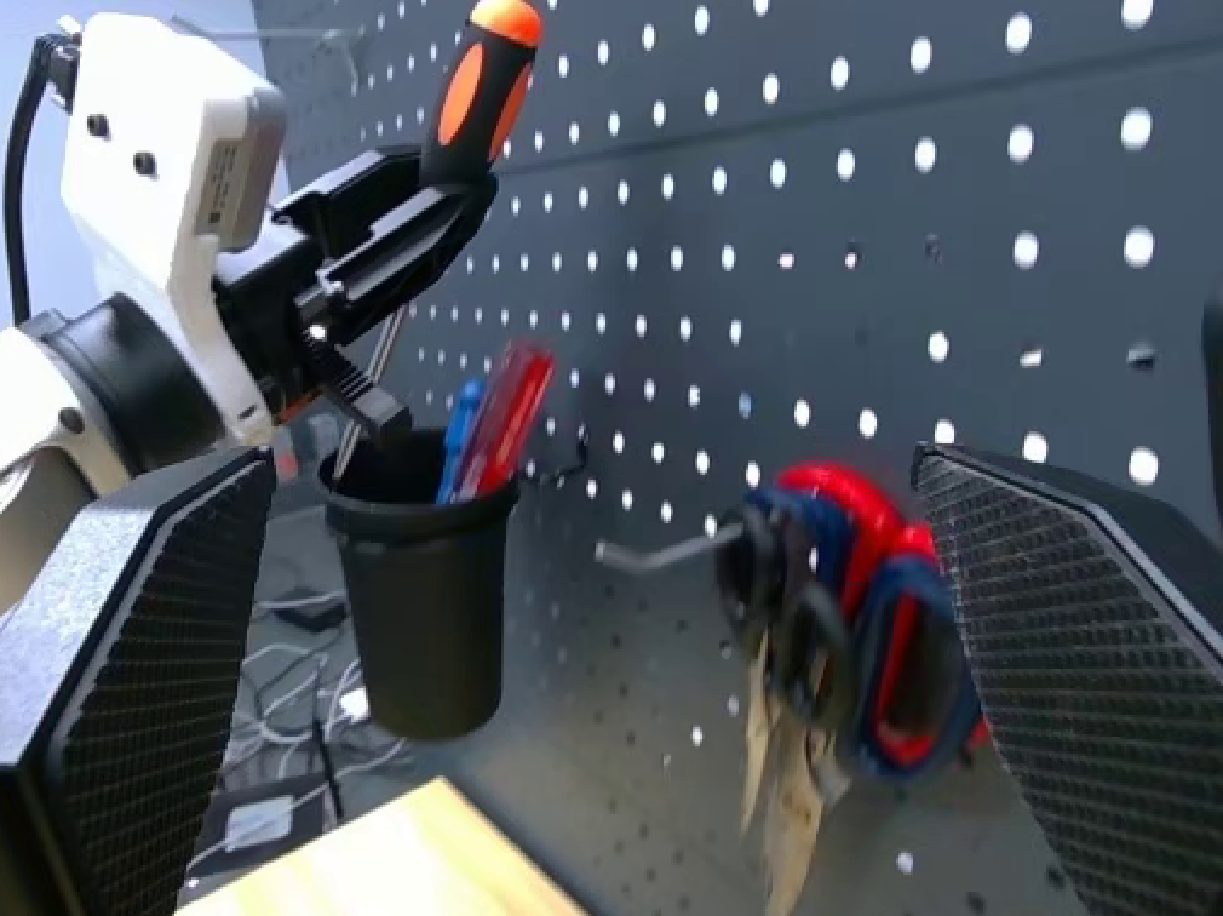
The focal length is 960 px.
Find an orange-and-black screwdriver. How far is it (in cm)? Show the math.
Pixel: (492, 66)
Endpoints: (444, 82), (520, 109)
Apparent size = sqrt((520 - 444)^2 + (109 - 82)^2) = 81 px
Physical size: about 2.3 cm
Distance = focal length * physical size / apparent size = 960 * 2.3 / 81 = 27.3 cm
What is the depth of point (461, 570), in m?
0.36
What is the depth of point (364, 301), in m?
0.27
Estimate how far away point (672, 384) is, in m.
0.33
